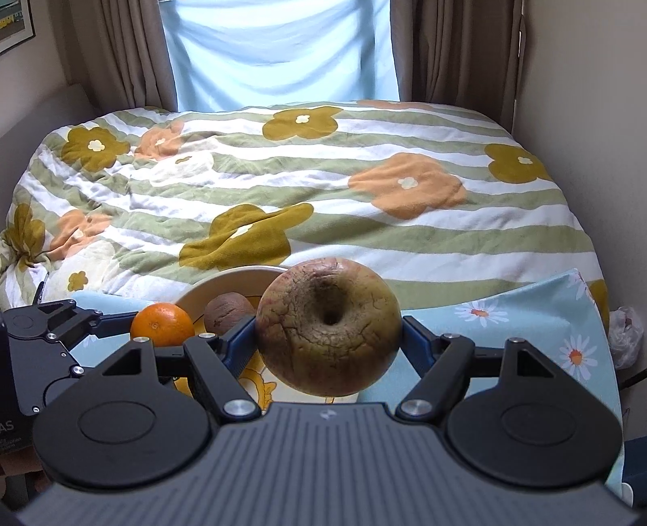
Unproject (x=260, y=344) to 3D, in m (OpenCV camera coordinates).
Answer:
(-0.027, 0.040, 0.119)

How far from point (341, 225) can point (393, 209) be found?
123 millimetres

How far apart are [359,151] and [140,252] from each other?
653mm

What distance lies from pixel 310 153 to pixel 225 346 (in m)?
0.807

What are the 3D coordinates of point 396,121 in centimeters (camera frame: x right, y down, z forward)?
(23.5, -42.9, 93.7)

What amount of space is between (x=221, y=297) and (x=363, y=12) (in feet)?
4.501

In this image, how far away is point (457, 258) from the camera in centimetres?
54.8

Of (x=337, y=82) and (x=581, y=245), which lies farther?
(x=337, y=82)

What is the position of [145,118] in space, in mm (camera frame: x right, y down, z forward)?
(-861, -620, 1154)

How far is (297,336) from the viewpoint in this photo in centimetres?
11.2

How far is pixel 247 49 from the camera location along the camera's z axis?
118.0 cm

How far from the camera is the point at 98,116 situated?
1188 mm

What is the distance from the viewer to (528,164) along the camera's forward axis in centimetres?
73.6

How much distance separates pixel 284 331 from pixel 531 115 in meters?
1.300

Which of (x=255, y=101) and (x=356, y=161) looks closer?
(x=356, y=161)

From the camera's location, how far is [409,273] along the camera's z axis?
0.543 metres

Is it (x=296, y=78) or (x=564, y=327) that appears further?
(x=296, y=78)

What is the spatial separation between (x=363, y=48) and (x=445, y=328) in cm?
135.4

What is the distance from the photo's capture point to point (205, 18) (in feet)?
3.422

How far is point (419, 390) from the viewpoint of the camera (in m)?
0.064

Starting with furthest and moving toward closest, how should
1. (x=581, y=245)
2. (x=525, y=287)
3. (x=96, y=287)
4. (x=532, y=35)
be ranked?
(x=532, y=35) > (x=96, y=287) > (x=581, y=245) > (x=525, y=287)

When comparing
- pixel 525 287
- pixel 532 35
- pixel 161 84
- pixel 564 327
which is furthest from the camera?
pixel 161 84

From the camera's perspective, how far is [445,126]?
3.031 feet
